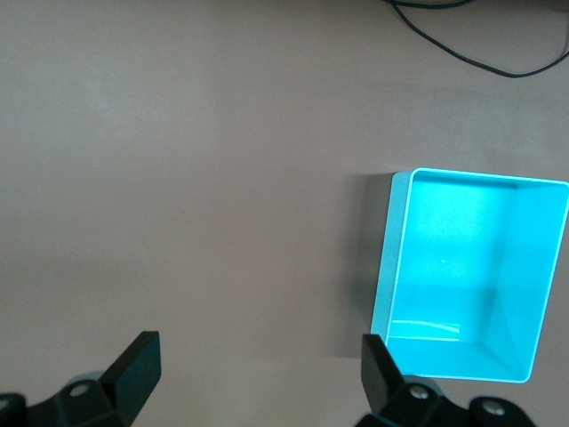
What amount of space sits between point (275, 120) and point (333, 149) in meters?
0.106

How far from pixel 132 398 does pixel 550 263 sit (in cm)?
58.7

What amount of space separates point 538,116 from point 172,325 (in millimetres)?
717

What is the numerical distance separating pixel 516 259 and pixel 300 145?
1.347ft

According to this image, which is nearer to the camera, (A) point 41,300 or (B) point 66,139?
(B) point 66,139

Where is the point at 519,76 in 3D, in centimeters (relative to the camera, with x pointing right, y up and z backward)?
(37.9, 22.6, -55.3)

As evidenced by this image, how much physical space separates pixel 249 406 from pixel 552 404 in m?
0.581

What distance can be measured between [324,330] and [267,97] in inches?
16.26

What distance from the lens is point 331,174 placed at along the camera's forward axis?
0.570m

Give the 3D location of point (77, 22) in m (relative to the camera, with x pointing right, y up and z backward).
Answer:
(-0.314, 0.289, -0.512)

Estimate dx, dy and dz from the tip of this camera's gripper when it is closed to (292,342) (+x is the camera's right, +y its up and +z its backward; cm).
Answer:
(2.1, -17.1, -45.7)

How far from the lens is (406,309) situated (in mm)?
620

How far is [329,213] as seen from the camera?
582 millimetres

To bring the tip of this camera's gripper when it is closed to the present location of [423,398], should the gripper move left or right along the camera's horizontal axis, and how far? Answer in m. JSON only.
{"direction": "right", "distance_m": 0.051}

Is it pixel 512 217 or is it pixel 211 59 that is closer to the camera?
pixel 211 59

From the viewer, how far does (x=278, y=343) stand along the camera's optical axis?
2.032ft

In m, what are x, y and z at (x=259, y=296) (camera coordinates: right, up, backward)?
(-0.048, -0.143, -0.602)

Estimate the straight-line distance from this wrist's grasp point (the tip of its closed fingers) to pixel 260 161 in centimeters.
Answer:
42.5

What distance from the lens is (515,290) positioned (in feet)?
1.887

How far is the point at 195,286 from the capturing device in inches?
23.37

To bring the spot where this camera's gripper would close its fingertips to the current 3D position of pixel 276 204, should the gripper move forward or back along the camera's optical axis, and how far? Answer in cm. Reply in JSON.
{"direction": "forward", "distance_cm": 41.1}

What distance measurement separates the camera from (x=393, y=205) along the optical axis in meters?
0.551

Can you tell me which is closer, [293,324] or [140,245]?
[140,245]

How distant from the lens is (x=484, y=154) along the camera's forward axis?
57.5cm

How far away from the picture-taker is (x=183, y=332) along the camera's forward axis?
608 millimetres
